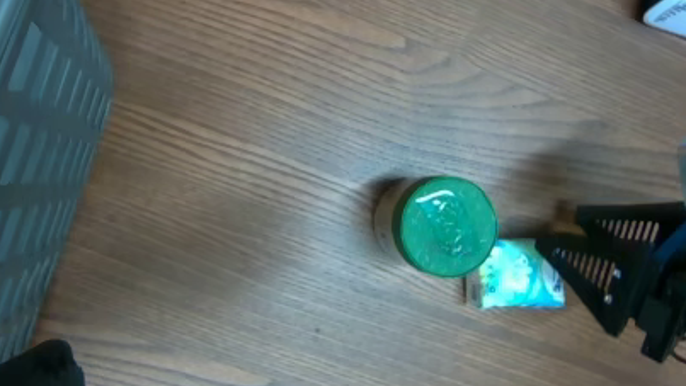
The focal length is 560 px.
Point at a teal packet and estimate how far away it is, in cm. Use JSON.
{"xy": [516, 279], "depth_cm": 41.6}
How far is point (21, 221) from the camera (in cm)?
25.9
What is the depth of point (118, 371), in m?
0.40
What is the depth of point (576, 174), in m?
0.46
